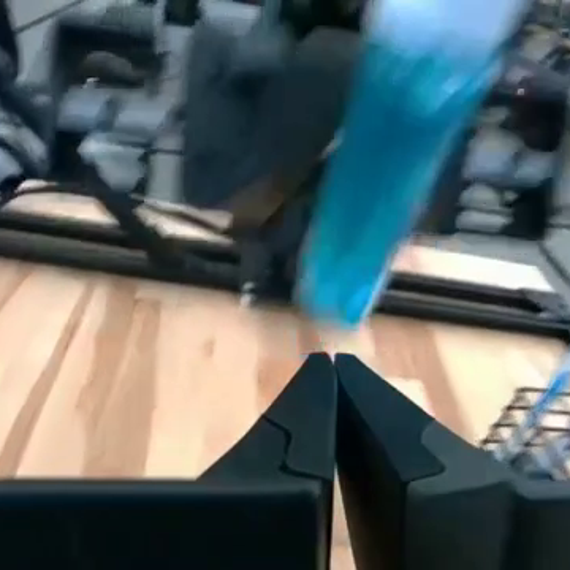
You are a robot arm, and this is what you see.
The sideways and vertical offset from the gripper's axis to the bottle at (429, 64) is 1.4 centimetres right and 6.0 centimetres up.
